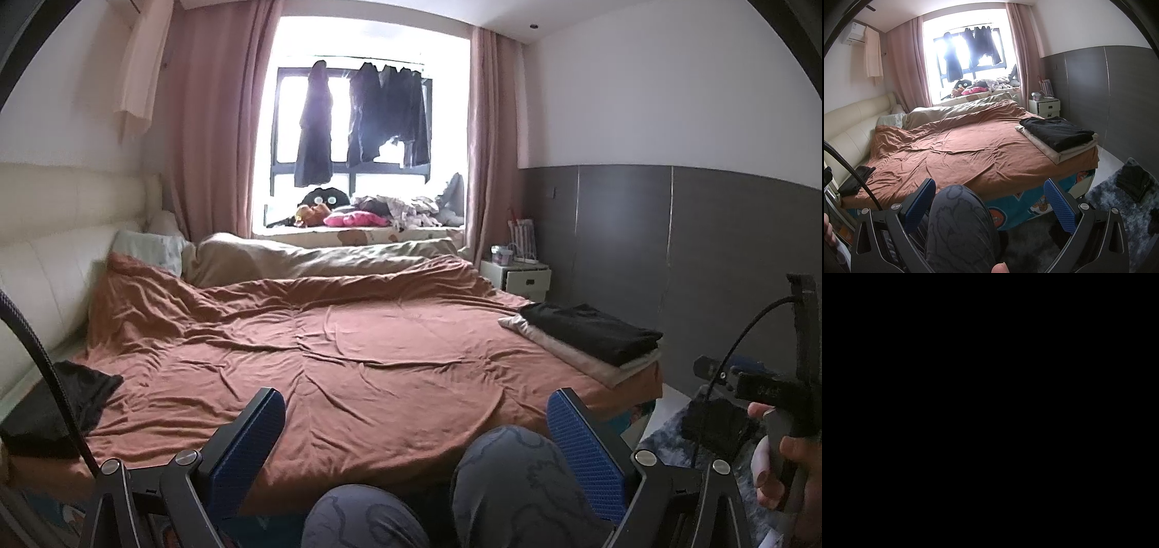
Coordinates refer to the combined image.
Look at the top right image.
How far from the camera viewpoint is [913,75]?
160.8cm

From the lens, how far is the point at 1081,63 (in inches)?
39.13

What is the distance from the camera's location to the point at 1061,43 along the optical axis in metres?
1.12

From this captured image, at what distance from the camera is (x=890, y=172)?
806mm

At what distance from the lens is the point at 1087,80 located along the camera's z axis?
102.4 centimetres

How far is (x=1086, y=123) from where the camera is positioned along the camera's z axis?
1276 mm

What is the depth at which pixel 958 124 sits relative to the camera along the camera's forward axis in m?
1.50

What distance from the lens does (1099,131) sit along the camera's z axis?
1.09 m

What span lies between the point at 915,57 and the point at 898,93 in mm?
619

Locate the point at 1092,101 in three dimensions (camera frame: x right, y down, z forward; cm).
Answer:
(115.3, -44.9, 106.4)

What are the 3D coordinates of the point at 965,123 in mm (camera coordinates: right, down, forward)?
(-274, -216, 1492)

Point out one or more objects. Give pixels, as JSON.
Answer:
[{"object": "crumpled black garment", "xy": [850, 185]}, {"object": "folded black garment", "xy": [1056, 130]}, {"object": "folded beige cloth", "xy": [1064, 153]}]
